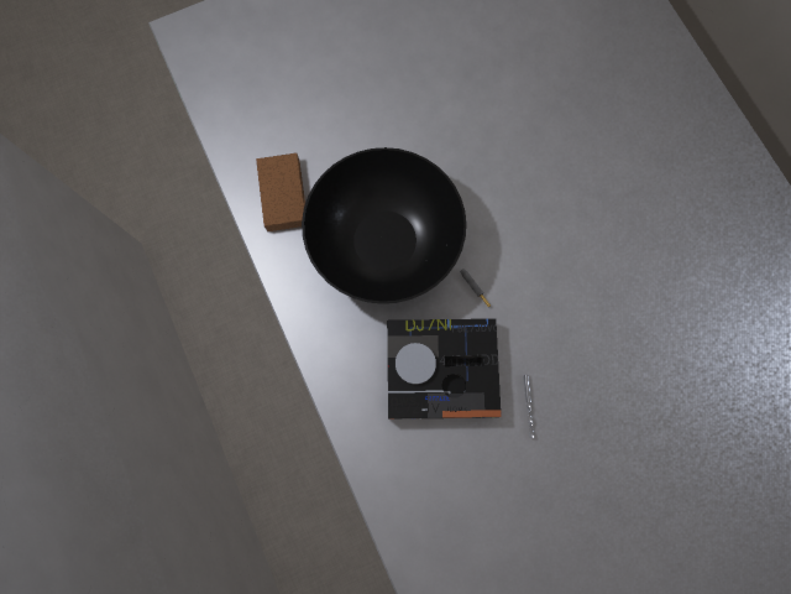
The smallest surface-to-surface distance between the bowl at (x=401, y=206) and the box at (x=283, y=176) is 22 mm.
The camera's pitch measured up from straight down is 13°.
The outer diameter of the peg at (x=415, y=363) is 47 mm.
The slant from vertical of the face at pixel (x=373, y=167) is 29°.
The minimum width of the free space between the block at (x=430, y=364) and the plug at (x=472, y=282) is 18 mm.
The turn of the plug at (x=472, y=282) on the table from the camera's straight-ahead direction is 34°.
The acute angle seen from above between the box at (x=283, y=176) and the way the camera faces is 8°.
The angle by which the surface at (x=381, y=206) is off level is 14°.
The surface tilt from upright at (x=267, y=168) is 90°.
